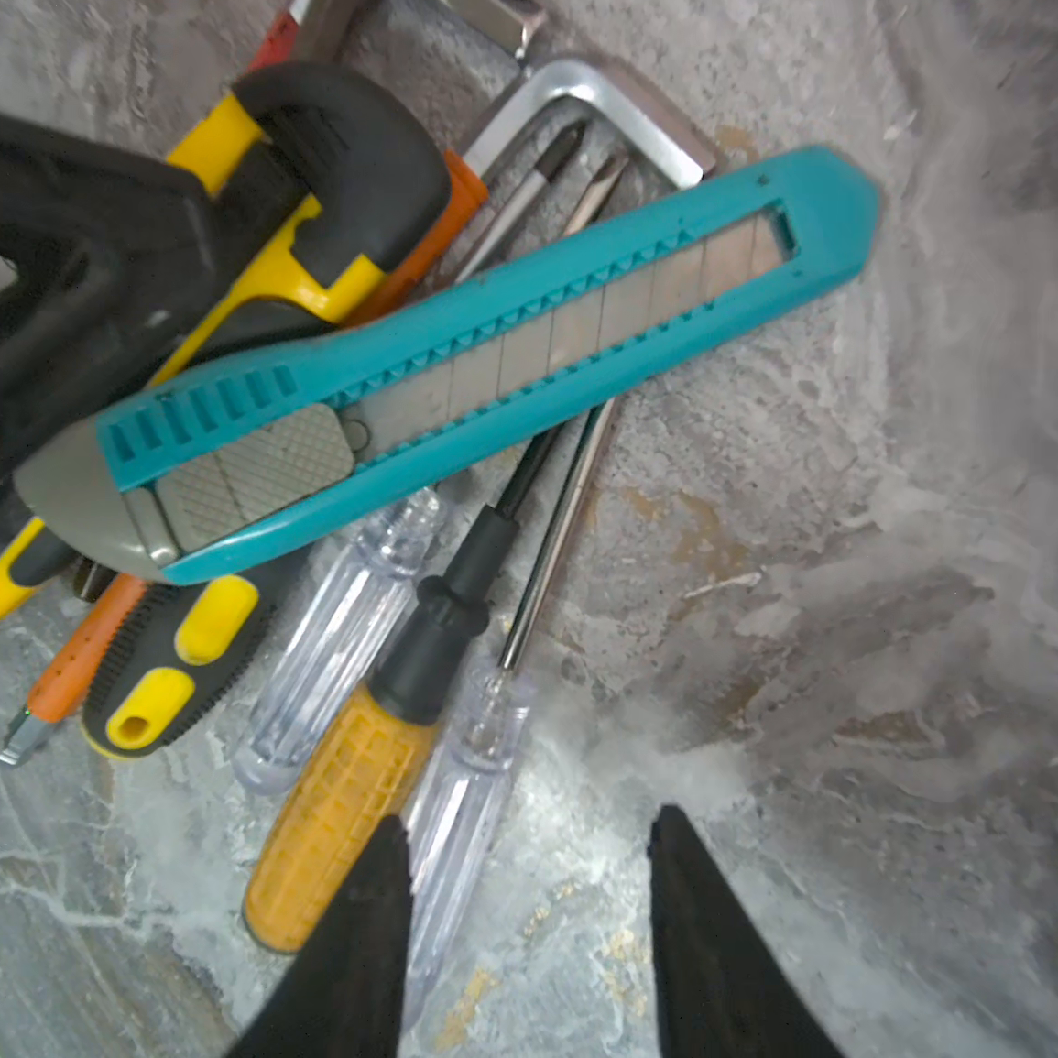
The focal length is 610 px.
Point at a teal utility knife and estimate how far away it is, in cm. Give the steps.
Location: (239, 460)
Opposite edges: (56, 534), (879, 205)
Size in pixels = √((879 - 56)² + (534 - 205)²) = 886 px
Physical size ≈ 15.7 cm
Distance from the camera = focal length × physical size / size in pixels = 610 × 15.7 / 886 = 10.8 cm
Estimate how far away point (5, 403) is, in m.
0.069
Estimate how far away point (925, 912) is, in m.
0.118
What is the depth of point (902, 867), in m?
0.118
